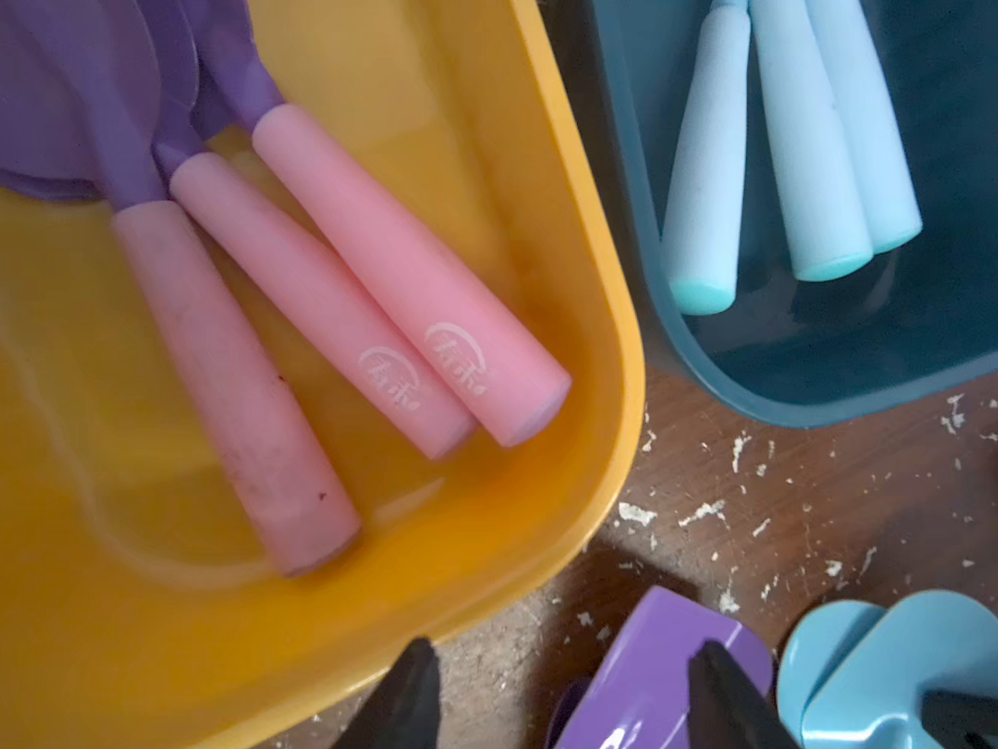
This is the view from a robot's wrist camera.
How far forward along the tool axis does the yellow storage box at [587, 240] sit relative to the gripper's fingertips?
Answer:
approximately 6 cm
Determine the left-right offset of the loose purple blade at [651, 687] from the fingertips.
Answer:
3 cm to the right
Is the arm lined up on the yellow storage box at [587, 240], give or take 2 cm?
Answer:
no
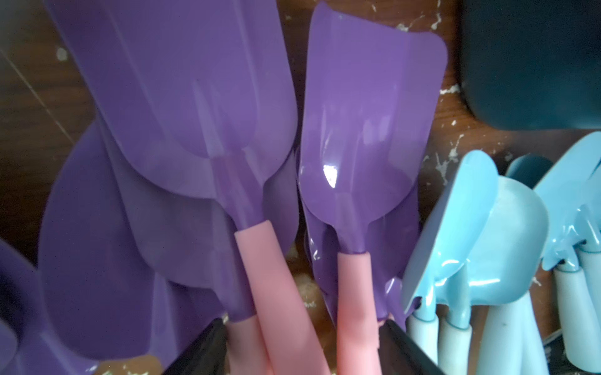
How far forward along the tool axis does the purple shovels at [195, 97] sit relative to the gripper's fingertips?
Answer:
approximately 4 cm
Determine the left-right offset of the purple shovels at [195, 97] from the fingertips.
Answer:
4 cm to the left
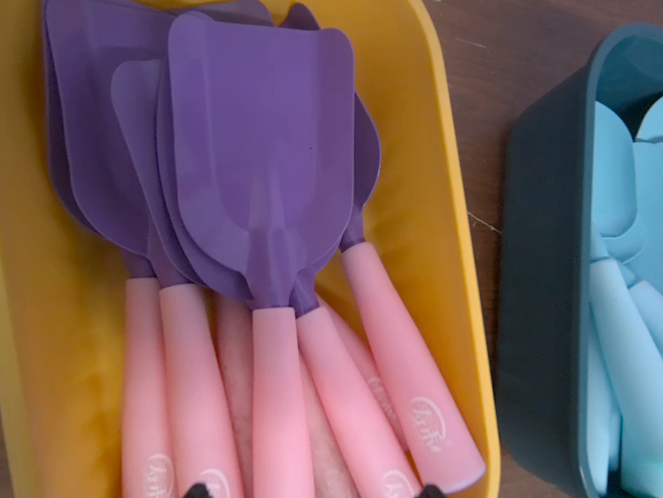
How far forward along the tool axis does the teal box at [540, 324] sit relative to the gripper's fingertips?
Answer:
approximately 10 cm
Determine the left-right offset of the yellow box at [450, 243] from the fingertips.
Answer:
6 cm to the right
